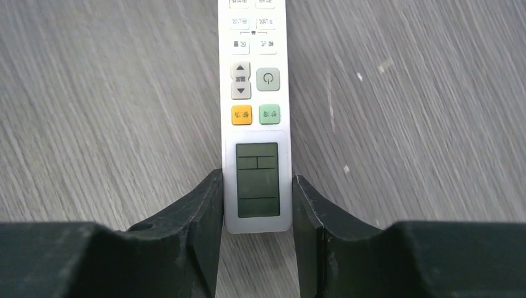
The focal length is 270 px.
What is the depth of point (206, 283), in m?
0.088
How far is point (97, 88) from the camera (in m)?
0.150
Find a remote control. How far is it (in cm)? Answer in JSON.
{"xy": [254, 93], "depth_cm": 13.6}
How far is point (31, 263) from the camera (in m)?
0.031
